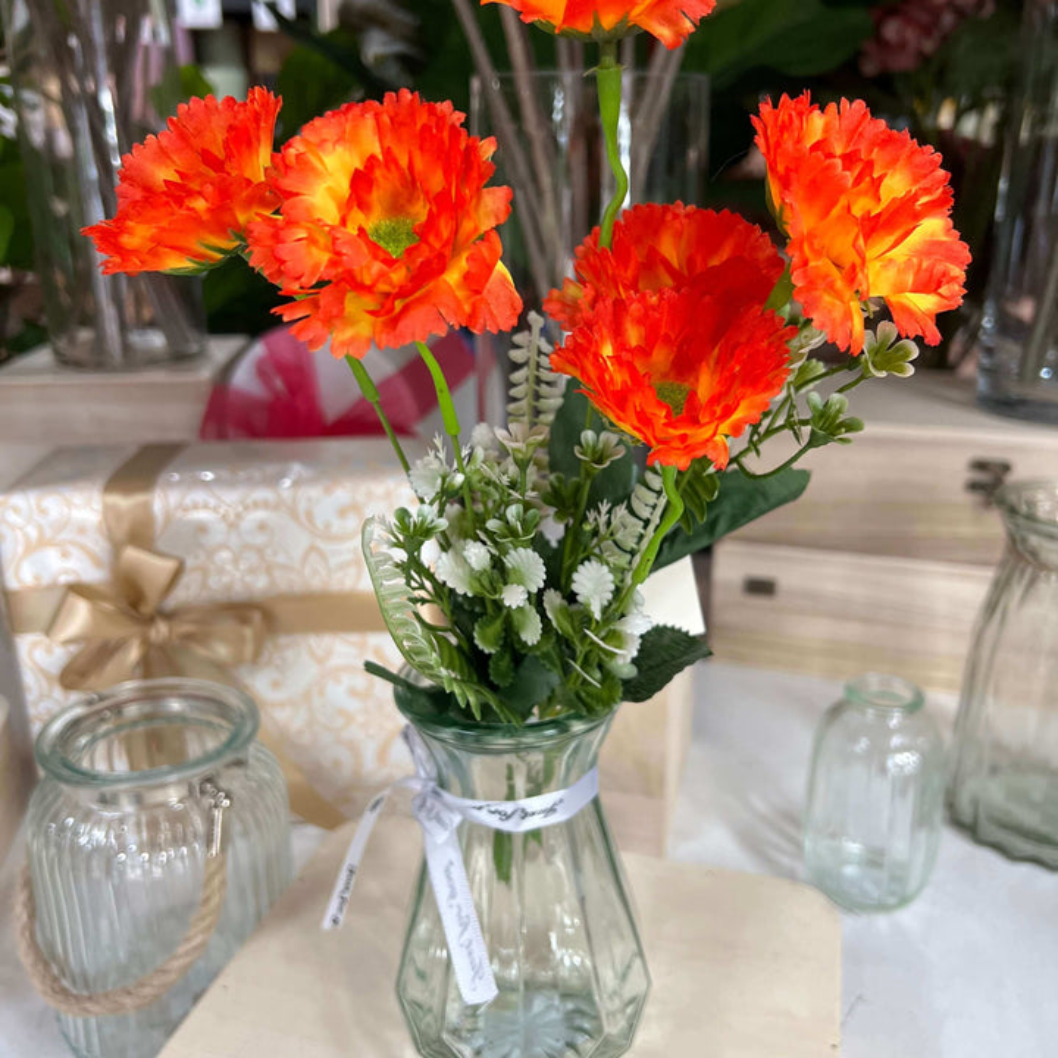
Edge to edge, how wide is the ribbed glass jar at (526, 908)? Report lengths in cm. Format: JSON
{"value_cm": 8.5}
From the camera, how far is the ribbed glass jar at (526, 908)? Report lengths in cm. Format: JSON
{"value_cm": 65.4}
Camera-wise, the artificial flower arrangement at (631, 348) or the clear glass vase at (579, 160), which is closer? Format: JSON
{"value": "artificial flower arrangement"}
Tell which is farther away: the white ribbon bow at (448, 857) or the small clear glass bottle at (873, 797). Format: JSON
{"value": "small clear glass bottle"}
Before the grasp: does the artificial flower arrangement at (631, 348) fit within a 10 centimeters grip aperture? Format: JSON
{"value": false}
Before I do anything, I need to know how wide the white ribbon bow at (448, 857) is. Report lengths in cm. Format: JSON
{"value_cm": 11.3}
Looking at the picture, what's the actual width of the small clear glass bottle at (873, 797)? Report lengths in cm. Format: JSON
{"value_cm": 6.5}
